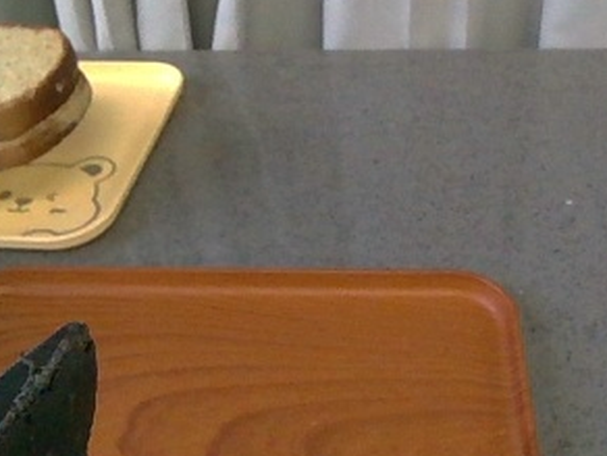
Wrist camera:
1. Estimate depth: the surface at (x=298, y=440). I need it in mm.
384 millimeters from the camera.
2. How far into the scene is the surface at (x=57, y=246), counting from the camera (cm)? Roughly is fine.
Roughly 51 centimeters from the viewpoint.
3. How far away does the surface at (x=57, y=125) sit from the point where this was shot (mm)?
The depth is 529 millimeters.
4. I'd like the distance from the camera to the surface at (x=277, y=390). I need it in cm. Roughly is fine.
I'd estimate 41 centimeters.
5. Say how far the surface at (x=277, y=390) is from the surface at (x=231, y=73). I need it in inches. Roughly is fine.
My estimate is 13 inches.
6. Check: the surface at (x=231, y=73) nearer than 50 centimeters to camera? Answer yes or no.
No.
